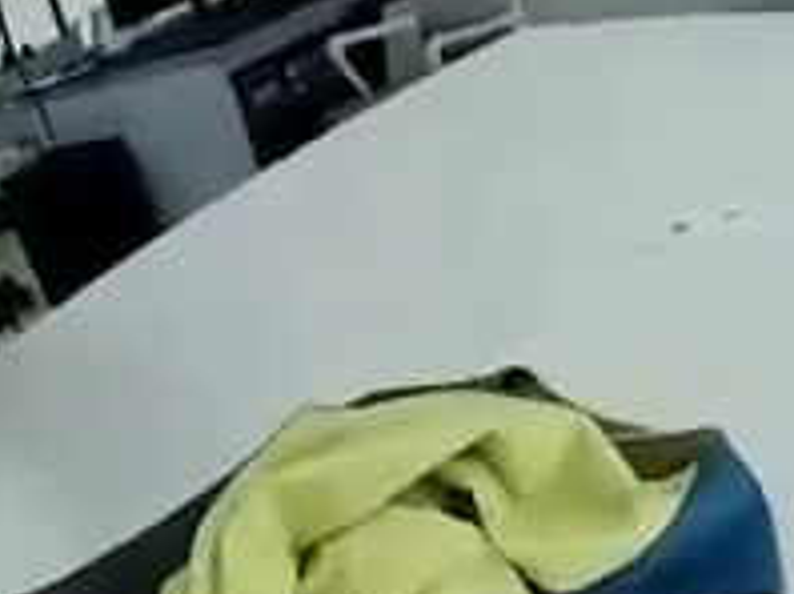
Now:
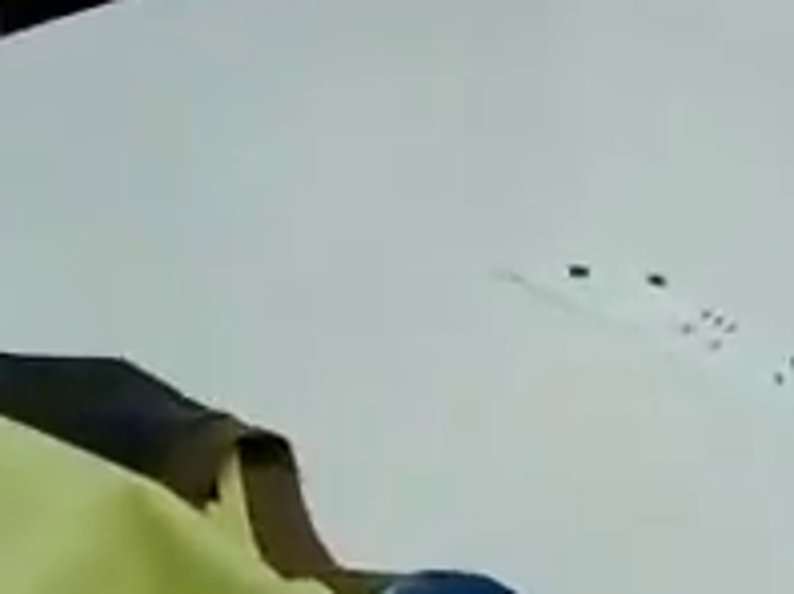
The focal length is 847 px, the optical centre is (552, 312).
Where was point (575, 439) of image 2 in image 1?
[723, 307]
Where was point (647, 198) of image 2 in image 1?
[701, 178]
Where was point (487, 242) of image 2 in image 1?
[611, 235]
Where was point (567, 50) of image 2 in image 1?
[596, 112]
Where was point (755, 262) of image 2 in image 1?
[790, 188]
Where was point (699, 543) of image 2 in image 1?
out of view
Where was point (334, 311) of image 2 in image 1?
[536, 300]
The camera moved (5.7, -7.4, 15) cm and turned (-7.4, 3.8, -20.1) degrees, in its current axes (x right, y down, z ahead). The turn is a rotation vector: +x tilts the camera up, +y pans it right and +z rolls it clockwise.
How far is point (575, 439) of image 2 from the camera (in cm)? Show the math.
Same point in image 1: (723, 307)
Lens distortion: small
Corrected for the turn = (723, 307) rotated by (7.4, -3.8, 20.1) degrees = (677, 249)
Disparity in y = 249 − 439 = -190 px
Pixels from centre = 249 − 312 = -63 px
Depth = (focal length × move down − pixels from centre × move ahead) / disparity = (847 × (-7.4) − (-63) × 15) / (-190) = (-6267.8 − (-945)) / (-190) = -5322.8 / (-190) = 28.0 cm
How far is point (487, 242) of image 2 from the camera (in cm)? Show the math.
Same point in image 1: (611, 235)
Lens distortion: small
Corrected for the turn = (611, 235) rotated by (7.4, -3.8, 20.1) degrees = (599, 141)
Disparity in x = 599 − 487 = 112 px
Pixels from centre = 599 − 552 = 47 px
Depth = (focal length × move right − pixels from centre × move ahead) / disparity = (847 × 5.7 − 47 × 15) / 112 = (4827.9 − 705) / 112 = 4122.9 / 112 = 36.8 cm
